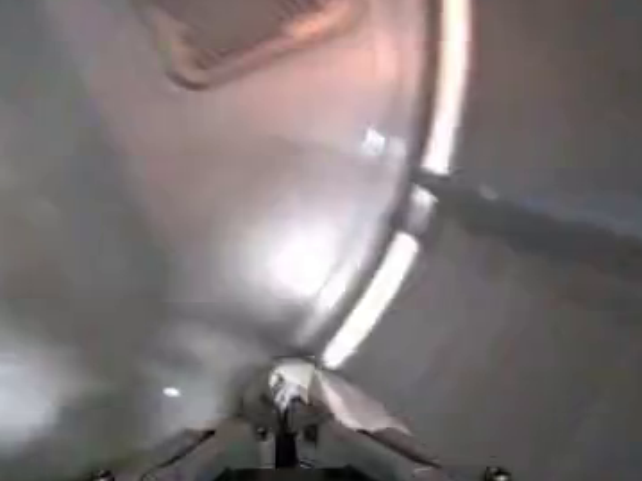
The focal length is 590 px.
the shiny drum wall at x=29, y=167 to the spot at pixel x=38, y=276 dist - 7.8 cm
the spot at pixel x=349, y=75 compared to the shiny drum wall at x=29, y=167, nearer - The shiny drum wall at x=29, y=167
straight-line distance the spot at pixel x=505, y=27 to the spot at pixel x=208, y=272 - 28.6 cm
deeper of the spot at pixel x=38, y=276 and the spot at pixel x=215, y=283 - The spot at pixel x=215, y=283
depth difference (the spot at pixel x=263, y=338 farther than the spot at pixel x=117, y=190) - 8.0 cm
3D distance between the spot at pixel x=349, y=75 and the spot at pixel x=263, y=338 - 22.3 cm
